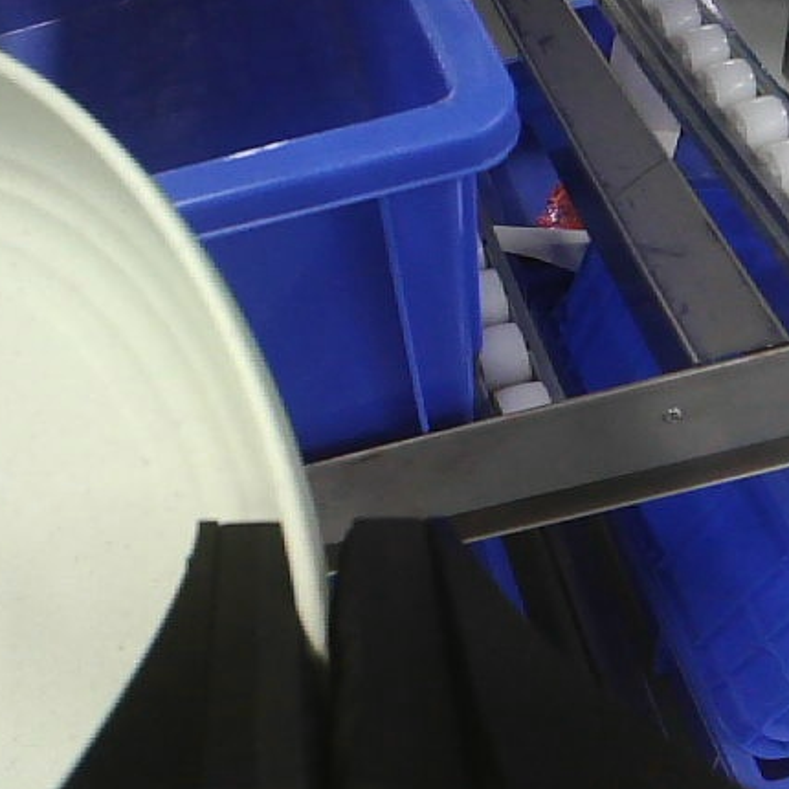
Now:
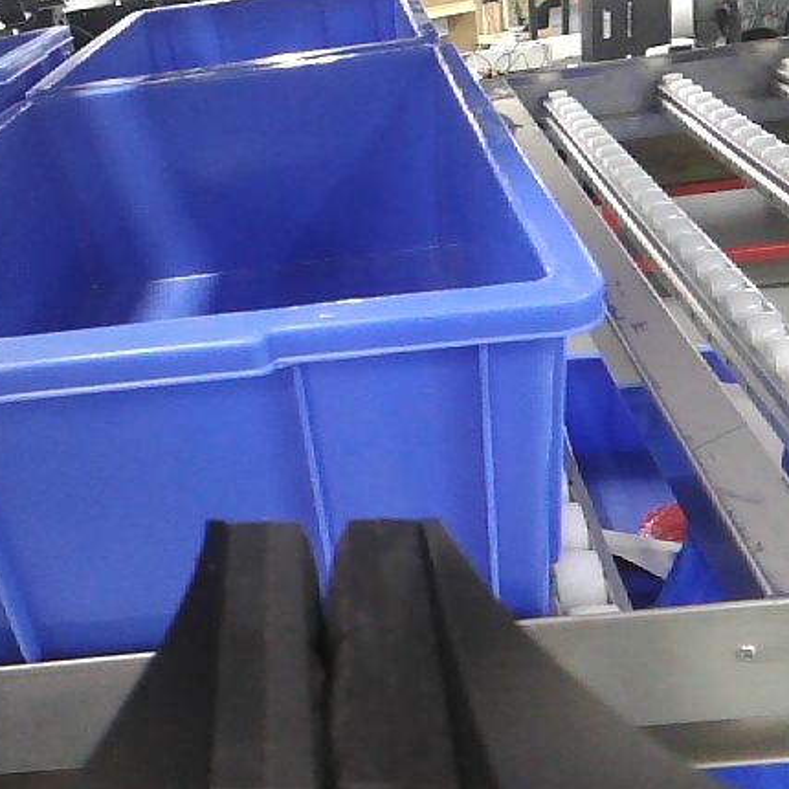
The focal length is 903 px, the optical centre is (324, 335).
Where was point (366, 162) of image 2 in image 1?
out of view
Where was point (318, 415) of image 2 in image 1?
hidden
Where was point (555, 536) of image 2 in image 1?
[478, 333]
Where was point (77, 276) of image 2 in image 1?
out of view
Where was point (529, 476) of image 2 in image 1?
[448, 302]
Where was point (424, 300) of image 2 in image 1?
[308, 149]
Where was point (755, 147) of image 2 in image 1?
out of view
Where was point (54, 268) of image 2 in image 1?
out of view
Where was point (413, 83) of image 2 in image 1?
out of view
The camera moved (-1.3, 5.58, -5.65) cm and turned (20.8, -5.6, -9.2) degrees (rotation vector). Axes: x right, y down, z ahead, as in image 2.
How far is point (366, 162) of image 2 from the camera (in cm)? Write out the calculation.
In image 1: out of view, so can't triangulate
Depth by eye ≈ 75.7 cm
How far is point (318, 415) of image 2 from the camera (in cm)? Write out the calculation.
In image 1: hidden, so can't triangulate
Depth by eye ≈ 33.7 cm
